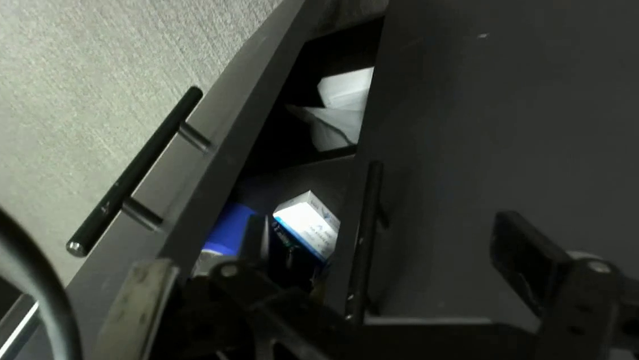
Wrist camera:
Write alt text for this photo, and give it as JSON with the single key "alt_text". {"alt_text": "Wrist-camera view of an open dark drawer with bar handles nearby and a few items inside, and gripper parts along the bottom edge."}
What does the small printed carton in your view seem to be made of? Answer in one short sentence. It seems to be made of thin cardboard.
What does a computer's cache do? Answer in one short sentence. It keeps frequently used data close at hand so it can be accessed faster.
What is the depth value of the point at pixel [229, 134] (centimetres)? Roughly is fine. approx. 28 cm
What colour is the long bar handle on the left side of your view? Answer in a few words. Black
